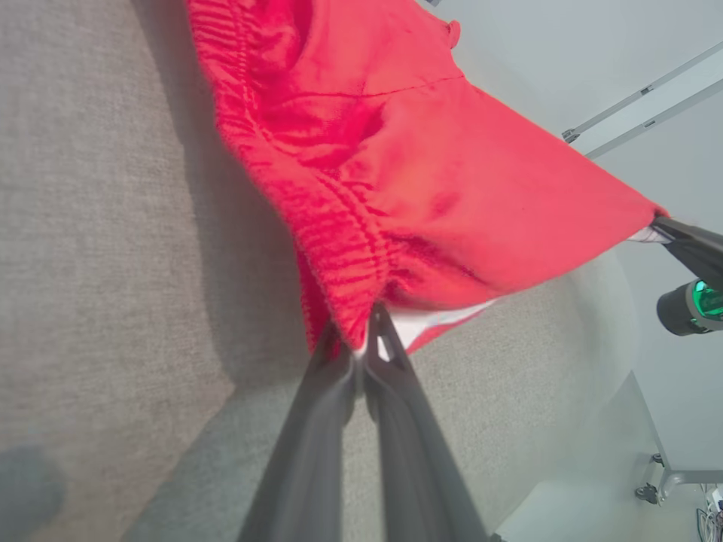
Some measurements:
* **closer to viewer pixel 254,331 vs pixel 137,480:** pixel 137,480
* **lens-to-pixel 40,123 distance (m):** 0.104
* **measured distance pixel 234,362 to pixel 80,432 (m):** 0.044
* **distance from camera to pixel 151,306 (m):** 0.111
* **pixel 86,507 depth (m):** 0.090
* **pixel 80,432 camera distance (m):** 0.093
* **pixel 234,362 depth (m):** 0.124
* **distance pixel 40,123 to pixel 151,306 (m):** 0.063
